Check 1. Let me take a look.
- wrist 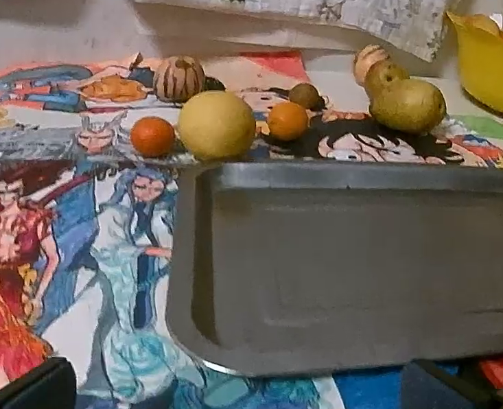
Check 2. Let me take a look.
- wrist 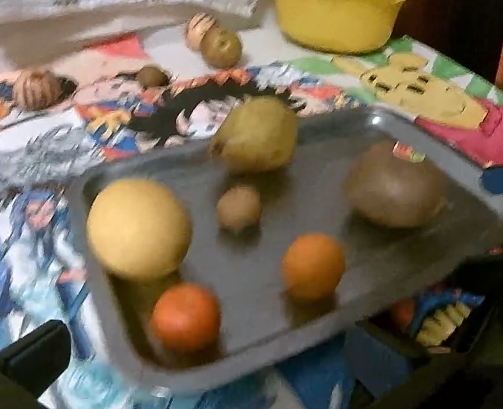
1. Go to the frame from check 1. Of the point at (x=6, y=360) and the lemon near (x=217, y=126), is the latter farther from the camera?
Yes.
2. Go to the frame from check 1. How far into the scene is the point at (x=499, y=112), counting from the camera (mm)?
578
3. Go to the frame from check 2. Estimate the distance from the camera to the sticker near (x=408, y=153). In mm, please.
266
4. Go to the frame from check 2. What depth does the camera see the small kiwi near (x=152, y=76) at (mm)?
456
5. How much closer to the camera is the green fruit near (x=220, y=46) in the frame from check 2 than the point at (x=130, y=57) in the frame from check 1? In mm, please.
107
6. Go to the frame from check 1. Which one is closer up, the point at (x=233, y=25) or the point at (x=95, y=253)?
point at (x=95, y=253)
